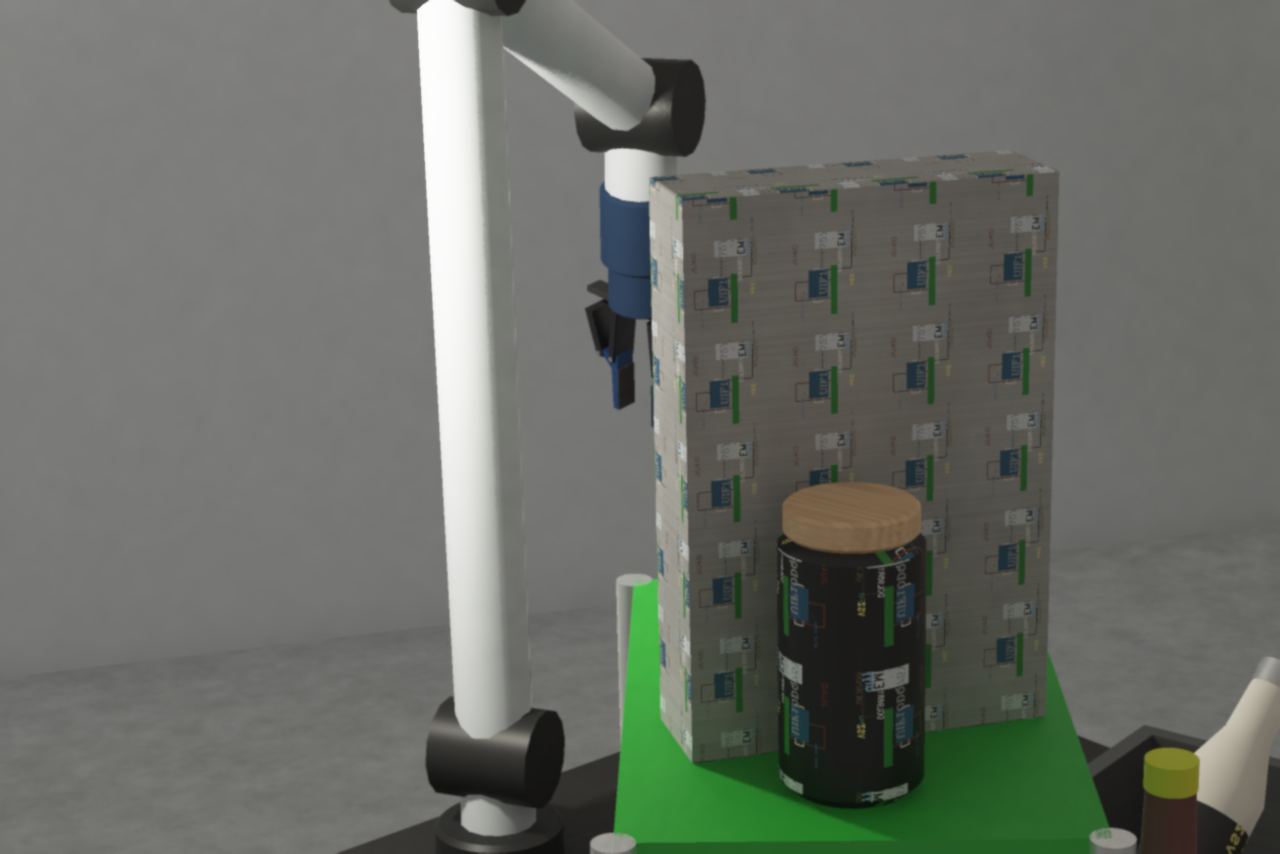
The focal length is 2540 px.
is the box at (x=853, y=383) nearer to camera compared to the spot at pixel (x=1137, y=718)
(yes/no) yes
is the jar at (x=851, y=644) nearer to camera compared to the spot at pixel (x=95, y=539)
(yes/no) yes
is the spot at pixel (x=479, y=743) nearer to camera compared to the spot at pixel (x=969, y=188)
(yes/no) no
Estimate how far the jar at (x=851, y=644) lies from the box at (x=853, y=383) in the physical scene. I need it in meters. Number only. 0.13
